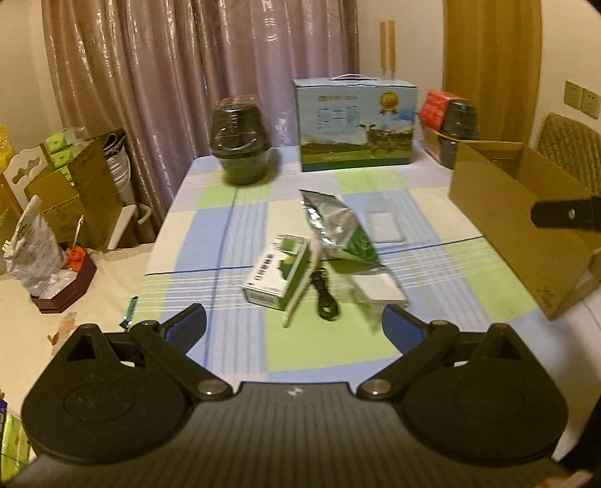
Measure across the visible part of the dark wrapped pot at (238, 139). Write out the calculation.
Physical span: about 12.0 cm
Opposite edges: (210, 150), (266, 131)
Span in the image = sqrt((266 - 210)^2 + (150 - 131)^2) = 59 px
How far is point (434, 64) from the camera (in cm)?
67.5
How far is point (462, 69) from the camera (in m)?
0.628
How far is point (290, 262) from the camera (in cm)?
37.2
